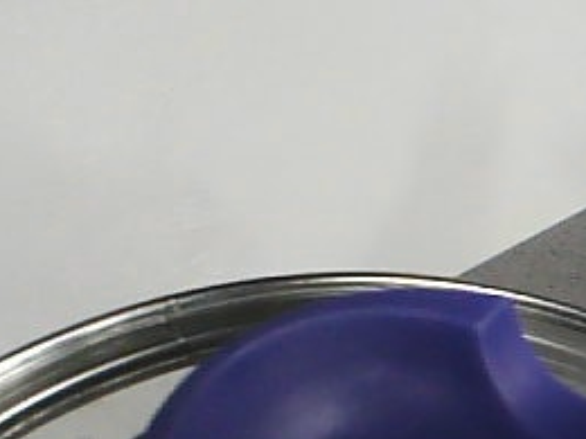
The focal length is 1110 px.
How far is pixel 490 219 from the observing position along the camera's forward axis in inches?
25.03

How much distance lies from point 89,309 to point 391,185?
16.9 centimetres

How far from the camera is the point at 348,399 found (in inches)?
3.98

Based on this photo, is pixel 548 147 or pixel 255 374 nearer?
pixel 255 374

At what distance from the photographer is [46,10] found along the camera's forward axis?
40.5 cm

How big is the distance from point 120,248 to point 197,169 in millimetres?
45

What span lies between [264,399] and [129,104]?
1.156ft

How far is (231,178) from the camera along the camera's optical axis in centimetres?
49.2

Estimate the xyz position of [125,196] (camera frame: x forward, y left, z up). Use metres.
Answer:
(0.460, 0.066, 0.009)

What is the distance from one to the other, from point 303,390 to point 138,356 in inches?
3.56

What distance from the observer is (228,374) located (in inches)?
4.00

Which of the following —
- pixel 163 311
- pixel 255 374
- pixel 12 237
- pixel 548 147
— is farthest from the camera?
pixel 548 147

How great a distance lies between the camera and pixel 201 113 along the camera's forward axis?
0.467 metres

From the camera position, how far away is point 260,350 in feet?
0.339

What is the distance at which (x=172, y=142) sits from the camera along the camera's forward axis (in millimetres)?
464

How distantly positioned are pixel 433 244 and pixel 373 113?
4.25 inches

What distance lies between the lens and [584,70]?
2.084 ft

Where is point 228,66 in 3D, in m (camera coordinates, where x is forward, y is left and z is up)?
(0.466, 0.026, 0.063)

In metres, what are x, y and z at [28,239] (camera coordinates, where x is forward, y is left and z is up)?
(0.440, 0.098, -0.007)

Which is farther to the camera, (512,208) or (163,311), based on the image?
(512,208)

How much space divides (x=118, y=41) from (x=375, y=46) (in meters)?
0.135

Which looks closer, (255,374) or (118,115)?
(255,374)

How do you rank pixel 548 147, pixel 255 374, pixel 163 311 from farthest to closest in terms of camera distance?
pixel 548 147
pixel 163 311
pixel 255 374
